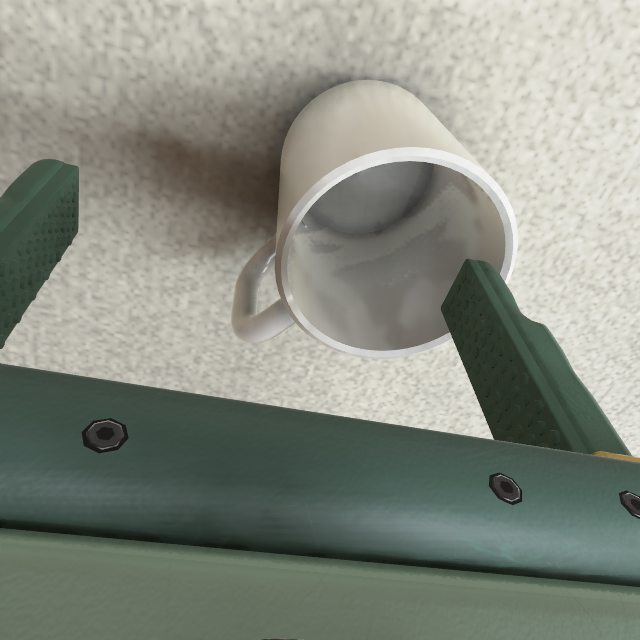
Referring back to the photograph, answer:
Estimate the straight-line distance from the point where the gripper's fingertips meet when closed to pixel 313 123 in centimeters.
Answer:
7.0

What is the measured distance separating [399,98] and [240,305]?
0.10 meters

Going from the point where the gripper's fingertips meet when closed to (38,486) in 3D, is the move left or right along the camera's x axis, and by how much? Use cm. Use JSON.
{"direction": "left", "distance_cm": 1.6}

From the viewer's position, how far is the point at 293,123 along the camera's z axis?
0.738 ft

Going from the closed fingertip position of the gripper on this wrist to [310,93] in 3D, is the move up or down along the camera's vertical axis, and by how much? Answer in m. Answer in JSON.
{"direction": "up", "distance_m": 0.077}

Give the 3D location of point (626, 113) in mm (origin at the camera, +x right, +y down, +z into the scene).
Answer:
(142, -96, 239)

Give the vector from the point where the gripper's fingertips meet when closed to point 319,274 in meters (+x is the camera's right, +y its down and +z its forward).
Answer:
(0.011, 0.003, 0.066)

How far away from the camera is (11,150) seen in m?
0.23

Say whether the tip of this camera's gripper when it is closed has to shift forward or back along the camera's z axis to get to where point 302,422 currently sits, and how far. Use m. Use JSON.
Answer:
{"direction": "back", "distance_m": 0.084}

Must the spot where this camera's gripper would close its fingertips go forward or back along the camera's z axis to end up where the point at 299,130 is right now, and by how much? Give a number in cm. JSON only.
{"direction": "forward", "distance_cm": 5.5}

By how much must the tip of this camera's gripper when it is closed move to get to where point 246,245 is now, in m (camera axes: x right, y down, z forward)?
(-0.027, -0.017, 0.118)

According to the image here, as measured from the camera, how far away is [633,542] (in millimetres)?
67

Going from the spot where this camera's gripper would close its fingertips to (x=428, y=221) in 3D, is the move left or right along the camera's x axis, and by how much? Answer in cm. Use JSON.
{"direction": "right", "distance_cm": 6.2}

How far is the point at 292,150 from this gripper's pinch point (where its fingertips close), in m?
0.07

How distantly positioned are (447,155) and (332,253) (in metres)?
0.10

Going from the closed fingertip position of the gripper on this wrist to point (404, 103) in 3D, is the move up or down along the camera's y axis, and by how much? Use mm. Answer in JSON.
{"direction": "up", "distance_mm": 58}

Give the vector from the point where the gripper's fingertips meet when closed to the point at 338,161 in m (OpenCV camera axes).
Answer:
(0.017, -0.025, 0.001)

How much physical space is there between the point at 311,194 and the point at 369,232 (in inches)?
4.46

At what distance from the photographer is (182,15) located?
20.5cm

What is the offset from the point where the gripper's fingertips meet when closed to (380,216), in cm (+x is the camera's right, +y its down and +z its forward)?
(4.2, -3.0, 10.6)
